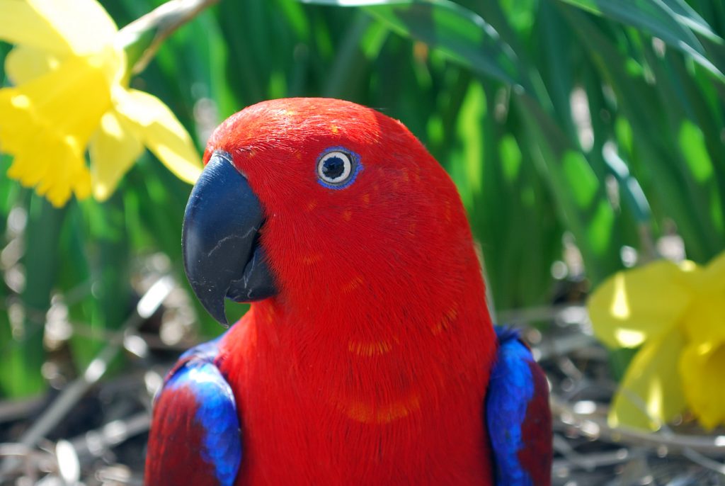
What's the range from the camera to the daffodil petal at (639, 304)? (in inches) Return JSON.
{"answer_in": 13.1}
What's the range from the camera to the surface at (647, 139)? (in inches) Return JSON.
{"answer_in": 13.2}
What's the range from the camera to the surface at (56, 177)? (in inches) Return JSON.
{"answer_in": 11.3}
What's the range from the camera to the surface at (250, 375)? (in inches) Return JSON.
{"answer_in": 11.5}
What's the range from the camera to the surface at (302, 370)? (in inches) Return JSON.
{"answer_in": 10.9}
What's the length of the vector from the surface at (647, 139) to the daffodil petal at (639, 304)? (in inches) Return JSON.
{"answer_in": 1.8}
